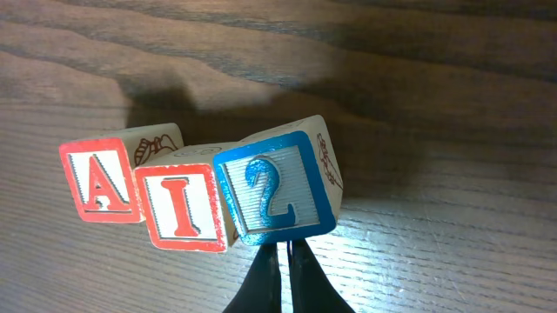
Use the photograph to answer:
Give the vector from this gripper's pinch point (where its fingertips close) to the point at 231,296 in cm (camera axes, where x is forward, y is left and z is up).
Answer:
(3.7, 2.1, -3.1)

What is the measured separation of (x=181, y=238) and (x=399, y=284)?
0.082 m

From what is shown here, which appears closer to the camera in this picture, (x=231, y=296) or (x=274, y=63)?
(x=274, y=63)

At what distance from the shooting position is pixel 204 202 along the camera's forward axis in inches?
3.37

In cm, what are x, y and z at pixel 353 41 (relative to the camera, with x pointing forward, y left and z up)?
(9.0, -2.5, 3.7)

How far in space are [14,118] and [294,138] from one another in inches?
6.18

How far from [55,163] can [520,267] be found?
0.203 meters

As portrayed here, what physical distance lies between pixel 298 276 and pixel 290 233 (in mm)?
15

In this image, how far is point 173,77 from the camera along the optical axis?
11.2cm

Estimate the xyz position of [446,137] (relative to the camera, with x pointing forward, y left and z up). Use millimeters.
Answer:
(89, -54, 6)

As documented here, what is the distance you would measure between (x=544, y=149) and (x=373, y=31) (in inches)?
2.41

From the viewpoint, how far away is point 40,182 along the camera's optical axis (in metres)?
0.150

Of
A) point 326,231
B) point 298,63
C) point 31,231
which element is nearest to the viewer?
point 326,231

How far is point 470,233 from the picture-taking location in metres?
0.094

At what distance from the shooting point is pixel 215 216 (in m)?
0.086

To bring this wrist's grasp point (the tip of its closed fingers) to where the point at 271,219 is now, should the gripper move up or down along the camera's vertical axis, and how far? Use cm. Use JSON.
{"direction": "up", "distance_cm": 1.7}

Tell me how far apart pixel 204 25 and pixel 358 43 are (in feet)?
0.181

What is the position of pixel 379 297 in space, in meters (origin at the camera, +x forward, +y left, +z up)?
(0.110, -0.041, -0.056)

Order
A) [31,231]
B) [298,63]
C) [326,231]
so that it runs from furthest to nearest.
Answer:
[31,231], [298,63], [326,231]

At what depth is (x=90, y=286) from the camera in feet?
0.526

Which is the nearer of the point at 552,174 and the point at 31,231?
the point at 552,174

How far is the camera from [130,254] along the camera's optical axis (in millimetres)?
144

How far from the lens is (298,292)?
60 mm

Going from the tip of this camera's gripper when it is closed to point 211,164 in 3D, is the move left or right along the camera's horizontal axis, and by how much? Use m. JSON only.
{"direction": "left", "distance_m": 0.018}

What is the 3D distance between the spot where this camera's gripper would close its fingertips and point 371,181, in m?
0.043

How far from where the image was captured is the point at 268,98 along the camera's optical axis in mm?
103
